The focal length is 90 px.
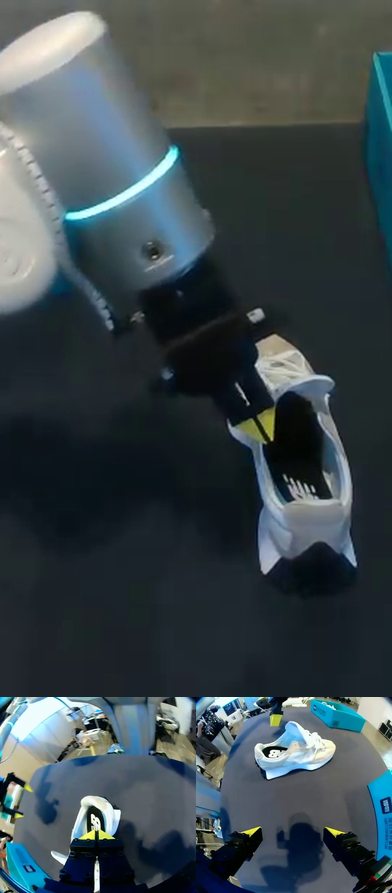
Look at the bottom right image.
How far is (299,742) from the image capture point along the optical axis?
0.195m

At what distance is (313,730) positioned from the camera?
0.370 meters

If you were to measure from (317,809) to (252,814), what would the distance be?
213mm

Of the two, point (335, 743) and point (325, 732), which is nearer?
point (335, 743)

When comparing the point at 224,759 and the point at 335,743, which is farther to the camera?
the point at 224,759

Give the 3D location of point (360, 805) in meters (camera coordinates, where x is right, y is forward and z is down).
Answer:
(0.241, 0.242, 0.034)

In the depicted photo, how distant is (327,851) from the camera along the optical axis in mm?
211

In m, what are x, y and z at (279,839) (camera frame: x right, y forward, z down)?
(-0.043, 0.234, 0.135)

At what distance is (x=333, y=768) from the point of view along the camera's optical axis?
0.289m

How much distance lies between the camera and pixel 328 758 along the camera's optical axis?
0.867ft

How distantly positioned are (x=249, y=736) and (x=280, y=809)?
20.05 inches

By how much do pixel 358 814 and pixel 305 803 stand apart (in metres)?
0.196

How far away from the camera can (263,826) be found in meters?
0.249

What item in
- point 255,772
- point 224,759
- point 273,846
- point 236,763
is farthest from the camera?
point 224,759

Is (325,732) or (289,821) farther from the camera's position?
(325,732)

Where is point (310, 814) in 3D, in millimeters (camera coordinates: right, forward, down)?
(48, 250, 58)

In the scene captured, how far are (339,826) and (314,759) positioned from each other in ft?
0.738

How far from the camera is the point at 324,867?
0.193 metres

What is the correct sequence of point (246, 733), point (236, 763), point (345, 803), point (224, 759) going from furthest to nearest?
point (224, 759) → point (246, 733) → point (236, 763) → point (345, 803)

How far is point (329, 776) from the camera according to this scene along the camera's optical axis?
11.03 inches

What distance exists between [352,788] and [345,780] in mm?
40

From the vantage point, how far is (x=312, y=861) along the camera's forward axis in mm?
206

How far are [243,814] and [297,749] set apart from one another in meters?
0.277
